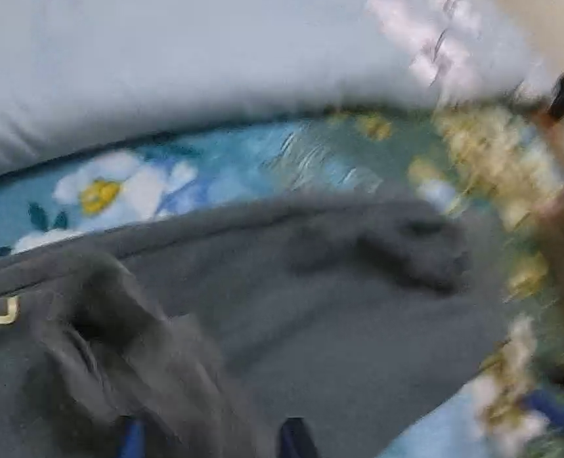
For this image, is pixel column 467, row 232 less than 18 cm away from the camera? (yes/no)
No
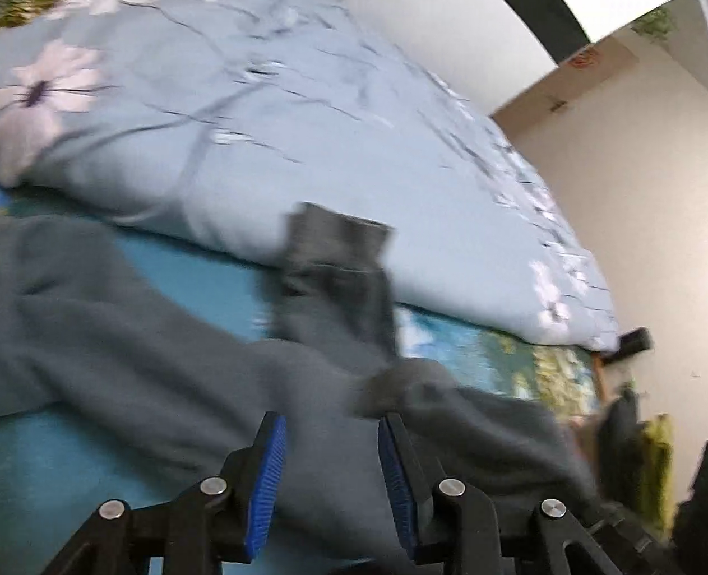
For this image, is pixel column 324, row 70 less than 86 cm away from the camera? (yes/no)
Yes
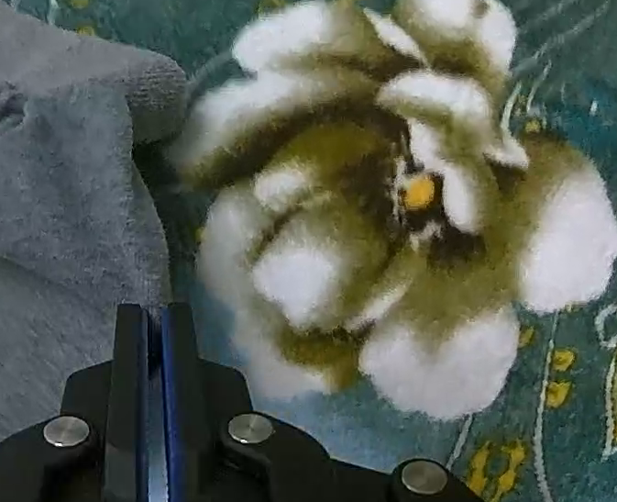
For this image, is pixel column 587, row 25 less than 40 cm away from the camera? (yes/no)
Yes
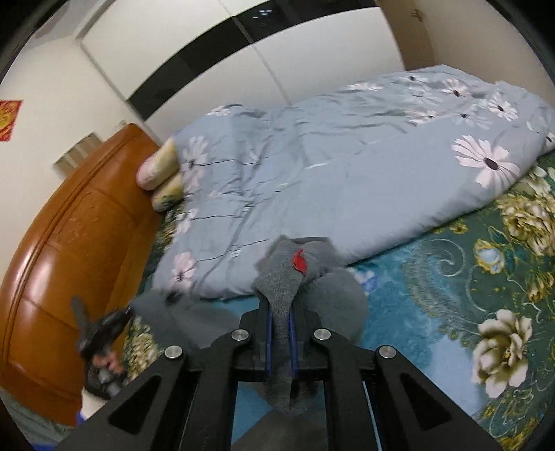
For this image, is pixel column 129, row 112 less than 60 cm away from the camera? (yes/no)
No
